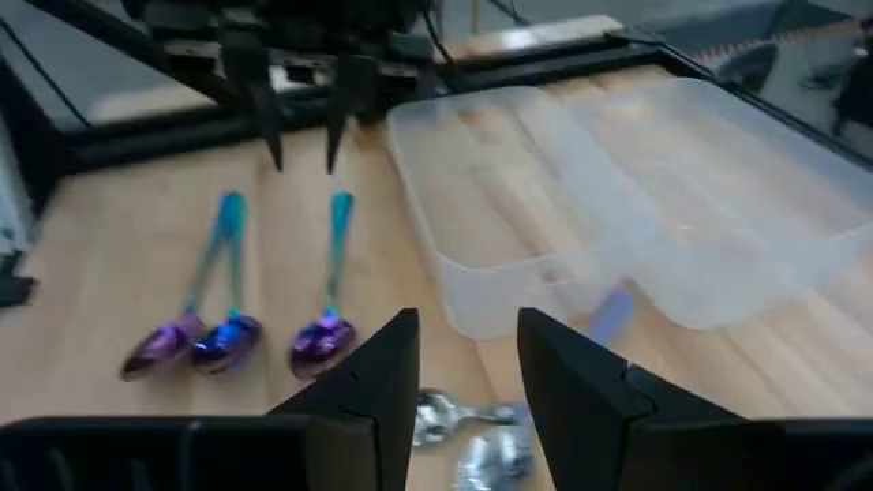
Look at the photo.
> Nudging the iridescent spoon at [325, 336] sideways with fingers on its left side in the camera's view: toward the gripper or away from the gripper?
toward the gripper
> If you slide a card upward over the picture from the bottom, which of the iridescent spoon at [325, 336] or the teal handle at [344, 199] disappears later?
the teal handle
